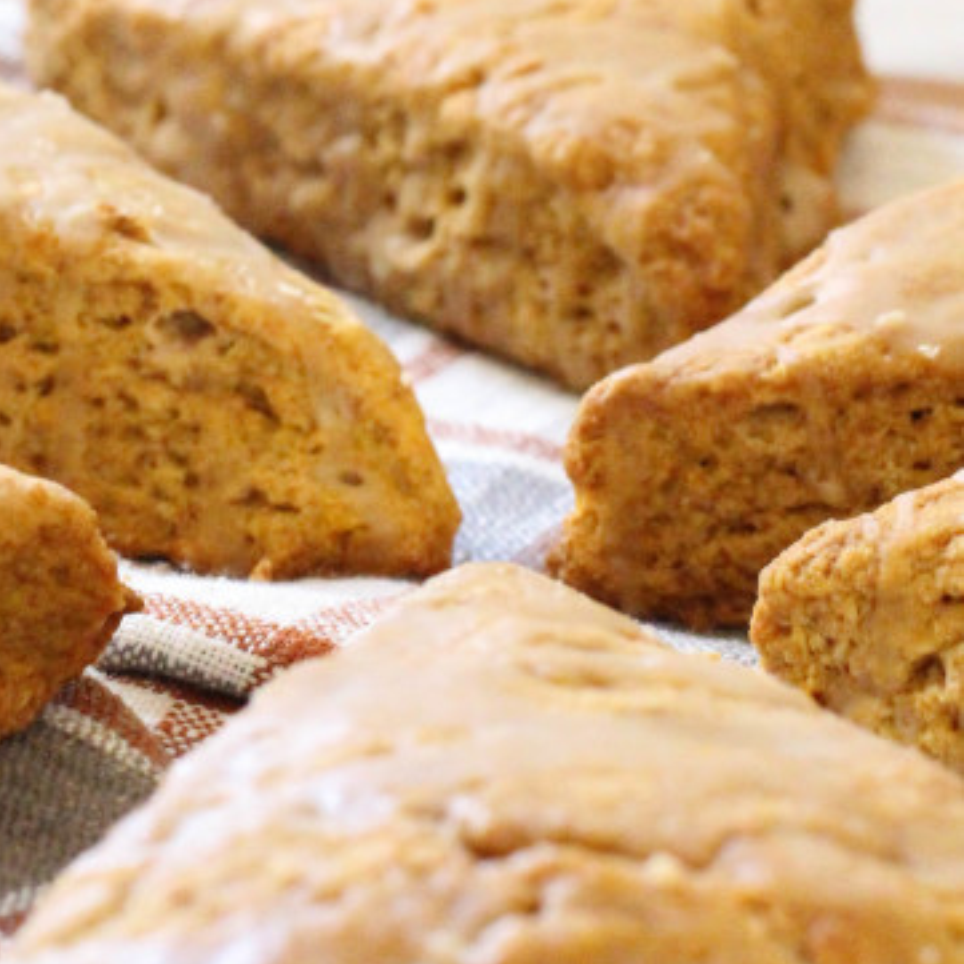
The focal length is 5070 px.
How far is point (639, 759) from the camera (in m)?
0.417
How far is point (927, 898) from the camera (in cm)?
40.8
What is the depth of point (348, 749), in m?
0.421
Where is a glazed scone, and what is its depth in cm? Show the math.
Pixel: (482, 89)
Endpoints: (30, 25), (842, 140)
Size in the image = √((842 − 30)² + (140 − 25)²) = 820 px
Real size ≈ 9.0 cm
Depth = focal length × real size / size in the image = 5070 × 9.0 / 820 = 55.6 cm
